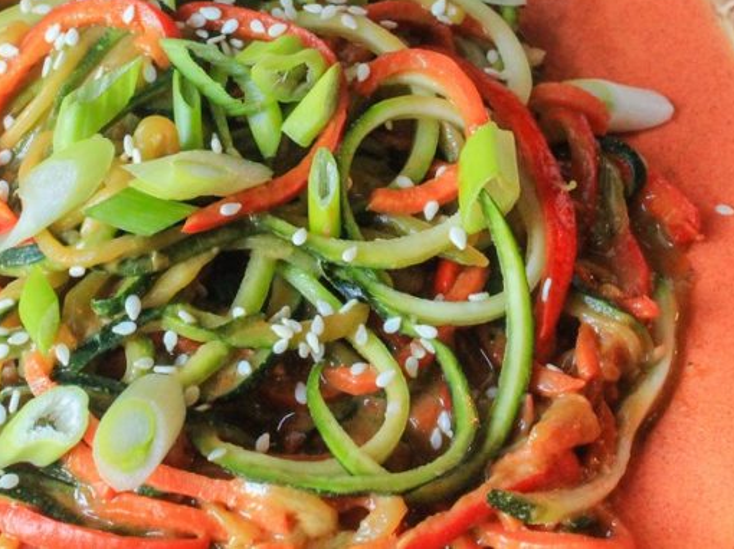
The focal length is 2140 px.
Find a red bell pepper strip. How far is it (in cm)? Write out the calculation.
Location: (546, 194)
Opposite edges: (468, 62), (551, 351)
Size in the image = √((551 − 468)² + (351 − 62)²) = 301 px
Actual size ≈ 6.1 cm
Distance from the camera = focal length × actual size / size in the image = 2140 × 6.1 / 301 = 43.4 cm
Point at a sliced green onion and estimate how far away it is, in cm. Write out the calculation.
Location: (196, 174)
Opposite edges: (128, 173), (269, 173)
Size in the image = 269 − 128 = 141 px
Actual size ≈ 2.7 cm
Distance from the camera = focal length × actual size / size in the image = 2140 × 2.7 / 141 = 41.0 cm
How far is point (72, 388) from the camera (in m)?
0.405
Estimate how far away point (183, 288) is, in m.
0.421
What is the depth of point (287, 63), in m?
0.427
